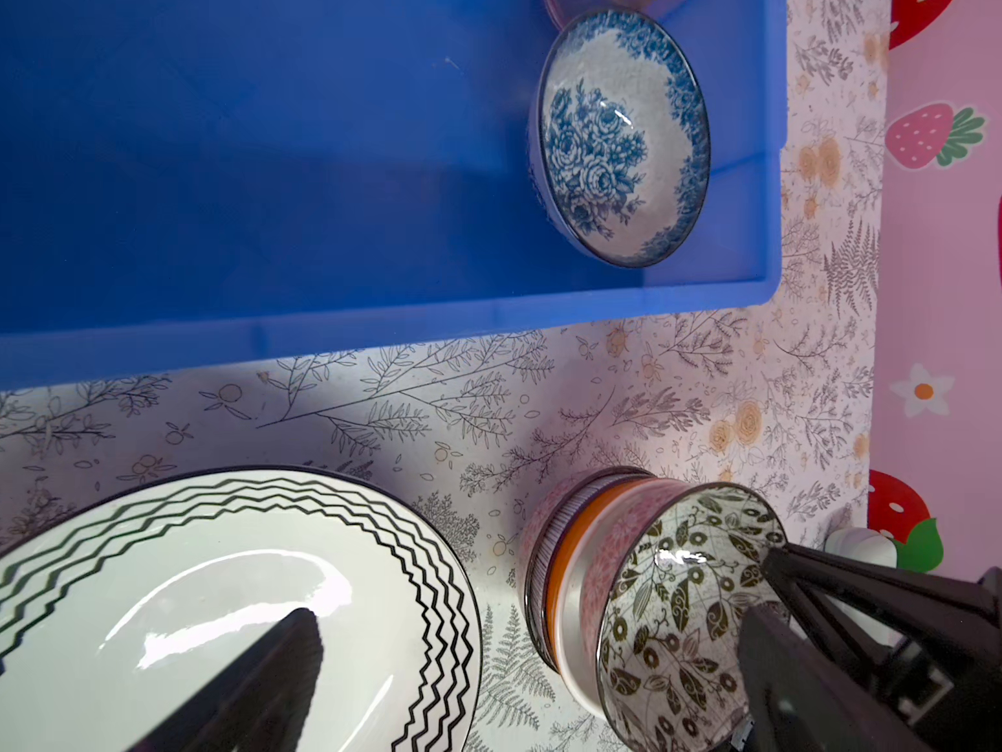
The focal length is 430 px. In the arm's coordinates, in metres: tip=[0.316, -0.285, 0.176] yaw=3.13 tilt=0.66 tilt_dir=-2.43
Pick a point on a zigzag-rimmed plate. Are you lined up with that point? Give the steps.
Zigzag-rimmed plate: pixel (78, 640)
Where the gripper would land if lowered vertically: (396, 494)
Gap right in the picture ≈ -0.111 m
Gap up in the picture ≈ -0.044 m
Picture right, in the arm's axes = (cos(yaw), sin(yaw)) = (cos(3.13), sin(3.13)) = (-1.000, 0.012)
Picture up, in the arm's axes = (-sin(yaw), cos(yaw)) = (-0.012, -1.000)
Move = gap right · picture right + gap up · picture up = -0.111 · (-1.000, 0.012) + (-0.044) · (-0.012, -1.000) = (0.112, 0.043) m
Target = tip + move = (0.316, -0.285) + (0.112, 0.043) = (0.428, -0.242) m
Distance to move = √(0.112² + 0.043²) = 0.120 m
Lined up (within 0.02 m)? 0.120 ≥ 0.02, so no
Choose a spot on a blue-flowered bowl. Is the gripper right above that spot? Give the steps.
Blue-flowered bowl: pixel (617, 111)
Where the gripper would land if lowered vertically: (396, 494)
Gap right in the picture ≈ 0.139 m
Gap up in the picture ≈ 0.198 m
Picture right, in the arm's axes = (cos(yaw), sin(yaw)) = (cos(3.13), sin(3.13)) = (-1.000, 0.012)
Picture up, in the arm's axes = (-sin(yaw), cos(yaw)) = (-0.012, -1.000)
Move = gap right · picture right + gap up · picture up = 0.139 · (-1.000, 0.012) + 0.198 · (-0.012, -1.000) = (-0.141, -0.196) m
Target = tip + move = (0.316, -0.285) + (-0.141, -0.196) = (0.175, -0.481) m
Distance to move = √((-0.141)² + (-0.196)²) = 0.241 m
Lined up (within 0.02 m)? 0.241 ≥ 0.02, so no
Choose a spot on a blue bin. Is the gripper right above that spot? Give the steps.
Blue bin: pixel (229, 173)
Where the gripper would land if lowered vertically: (396, 494)
Gap right in the picture ≈ -0.060 m
Gap up in the picture ≈ 0.132 m
Picture right, in the arm's axes = (cos(yaw), sin(yaw)) = (cos(3.13), sin(3.13)) = (-1.000, 0.012)
Picture up, in the arm's axes = (-sin(yaw), cos(yaw)) = (-0.012, -1.000)
Move = gap right · picture right + gap up · picture up = -0.060 · (-1.000, 0.012) + 0.132 · (-0.012, -1.000) = (0.058, -0.133) m
Target = tip + move = (0.316, -0.285) + (0.058, -0.133) = (0.374, -0.418) m
Distance to move = √(0.058² + (-0.133)²) = 0.145 m
Lined up (within 0.02 m)? 0.145 ≥ 0.02, so no
